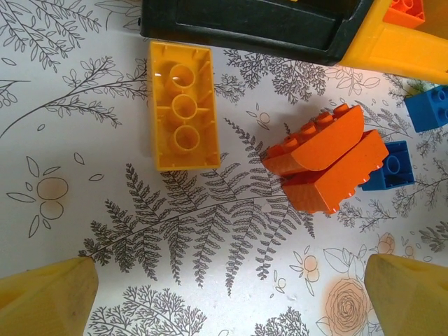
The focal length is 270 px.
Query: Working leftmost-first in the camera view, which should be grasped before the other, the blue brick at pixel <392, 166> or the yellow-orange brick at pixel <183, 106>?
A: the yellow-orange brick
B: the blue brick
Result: A
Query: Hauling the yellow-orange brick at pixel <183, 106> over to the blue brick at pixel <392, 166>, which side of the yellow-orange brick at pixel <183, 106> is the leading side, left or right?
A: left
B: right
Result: B
